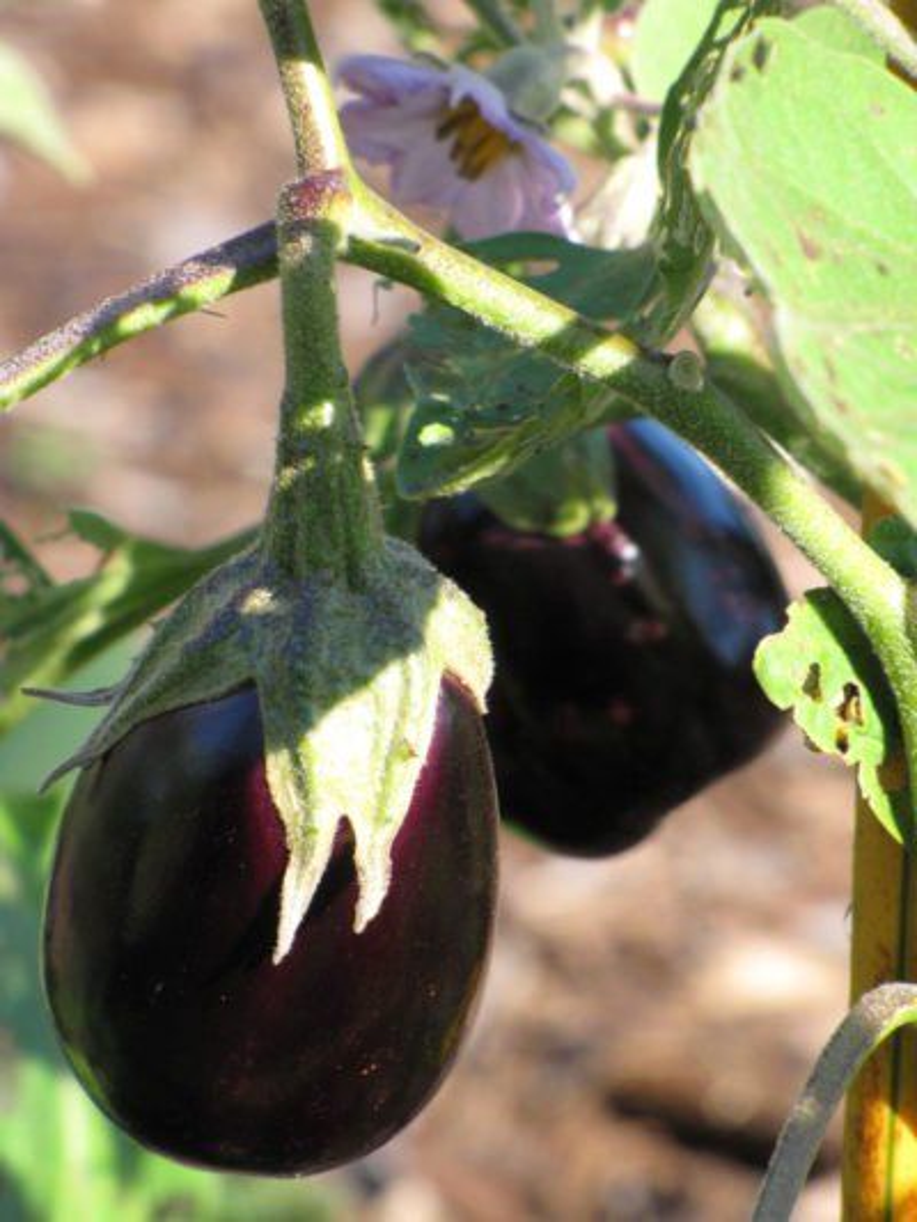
Quick one: depth of the second purple eggplant at column 617, row 645 in metres? Leave out the unit. 0.895
Checking: how far is the dark purple eggplant at column 216, row 929 from my camera right now in metres? Leave out the unit. 0.680
I want to know how far the green leaf at column 507, row 374 is from the camera. In metres, please. Leave out the unit. 0.672
